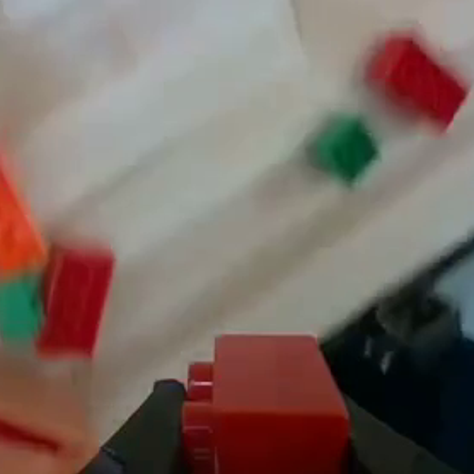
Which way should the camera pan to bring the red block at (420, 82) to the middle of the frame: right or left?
Right.
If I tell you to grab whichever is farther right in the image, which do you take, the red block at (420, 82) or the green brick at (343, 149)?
The red block.
